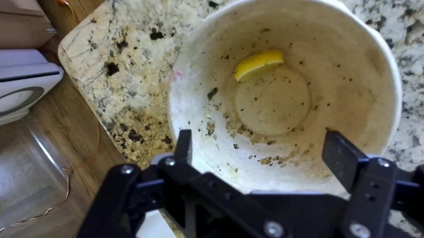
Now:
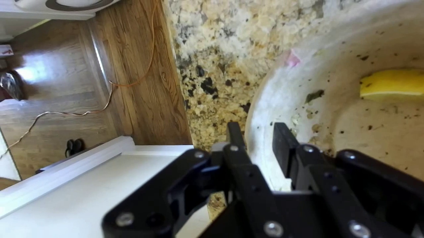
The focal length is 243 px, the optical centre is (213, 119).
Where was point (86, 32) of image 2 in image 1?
[24, 131]
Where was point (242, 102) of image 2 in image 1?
[162, 137]
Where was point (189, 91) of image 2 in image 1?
[122, 145]
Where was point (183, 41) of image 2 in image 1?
[103, 110]
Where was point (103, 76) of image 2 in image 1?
[55, 166]
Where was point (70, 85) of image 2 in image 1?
[21, 189]
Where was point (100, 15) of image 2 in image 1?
[34, 110]
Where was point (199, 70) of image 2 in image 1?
[123, 126]
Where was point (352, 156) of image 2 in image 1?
on the gripper
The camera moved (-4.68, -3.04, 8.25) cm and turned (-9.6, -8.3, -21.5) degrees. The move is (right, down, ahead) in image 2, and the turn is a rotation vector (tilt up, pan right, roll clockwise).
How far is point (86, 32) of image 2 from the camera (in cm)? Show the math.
Same point in image 1: (24, 131)
Lens distortion: small
Corrected for the turn = (24, 131) rotated by (9.6, 8.3, 21.5) degrees = (85, 32)
Disparity in x = 85 - 86 = -1 px, too small to triangulate
Depth by eye ≈ 175.1 cm
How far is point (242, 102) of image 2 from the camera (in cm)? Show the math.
Same point in image 1: (162, 137)
Lens distortion: small
Corrected for the turn = (162, 137) rotated by (9.6, 8.3, 21.5) degrees = (201, 84)
Disparity in x = 201 - 242 = -41 px
Pixels from centre = 201 - 213 = -12 px
Depth = (focal length · move right - pixels from centre · move ahead) / disparity = (243 · (-4.68) - (-12) · 8.25) / (-41) = (-1137.24 - (-99)) / (-41) = -1038.24 / (-41) = 25.3 cm
